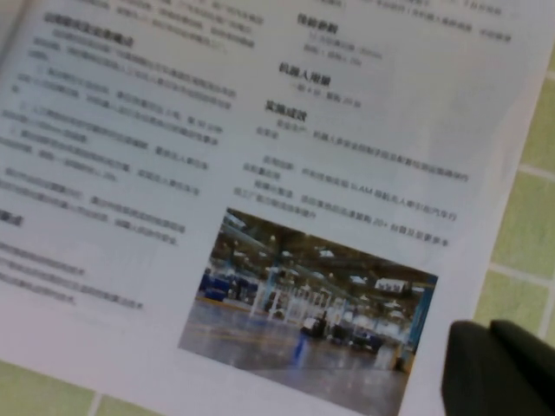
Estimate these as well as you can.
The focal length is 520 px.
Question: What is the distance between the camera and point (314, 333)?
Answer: 7.5in

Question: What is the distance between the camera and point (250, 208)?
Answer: 7.8in

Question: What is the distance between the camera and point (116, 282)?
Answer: 7.7in

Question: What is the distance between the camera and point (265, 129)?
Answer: 8.0in

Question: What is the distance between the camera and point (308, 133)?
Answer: 7.9in

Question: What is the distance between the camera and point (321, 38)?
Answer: 8.1in

